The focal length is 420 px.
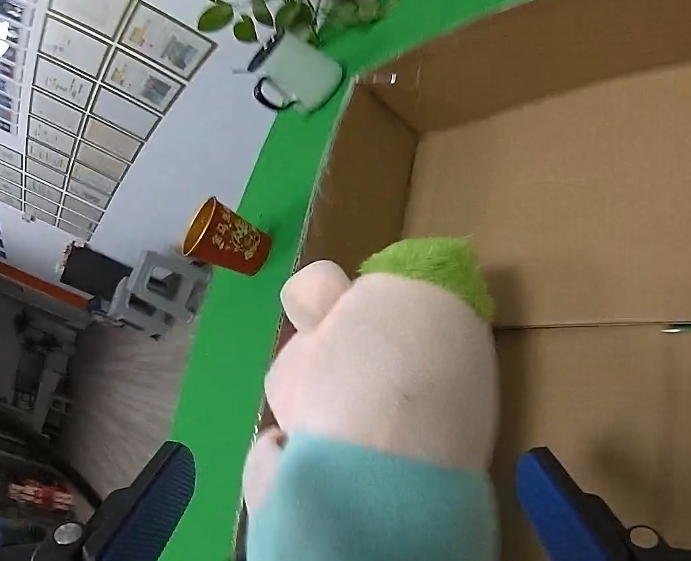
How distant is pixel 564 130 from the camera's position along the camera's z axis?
0.718 ft

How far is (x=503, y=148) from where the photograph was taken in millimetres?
253

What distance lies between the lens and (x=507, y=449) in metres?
0.173

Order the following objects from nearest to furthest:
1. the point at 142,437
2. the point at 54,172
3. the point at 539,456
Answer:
the point at 539,456
the point at 54,172
the point at 142,437

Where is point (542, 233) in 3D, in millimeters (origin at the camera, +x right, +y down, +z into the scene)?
(106, -28, 206)

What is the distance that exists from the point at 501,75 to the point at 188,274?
2693mm

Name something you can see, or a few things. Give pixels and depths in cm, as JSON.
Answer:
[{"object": "pig", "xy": [385, 442], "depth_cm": 13.4}, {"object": "box floor", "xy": [654, 240], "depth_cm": 15.5}]

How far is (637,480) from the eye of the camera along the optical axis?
0.122 meters

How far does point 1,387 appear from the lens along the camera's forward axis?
415.5cm

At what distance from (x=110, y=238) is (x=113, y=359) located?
69.98 inches

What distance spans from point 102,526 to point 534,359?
0.608 feet

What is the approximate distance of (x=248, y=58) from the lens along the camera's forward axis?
3.883 ft

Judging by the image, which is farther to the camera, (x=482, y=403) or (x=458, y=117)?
(x=458, y=117)

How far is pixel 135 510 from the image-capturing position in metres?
0.070

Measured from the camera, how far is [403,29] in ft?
1.586

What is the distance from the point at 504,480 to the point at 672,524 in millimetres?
84

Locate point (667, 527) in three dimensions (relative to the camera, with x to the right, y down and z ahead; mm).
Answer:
(125, 91, 102)

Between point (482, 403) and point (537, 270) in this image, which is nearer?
point (482, 403)
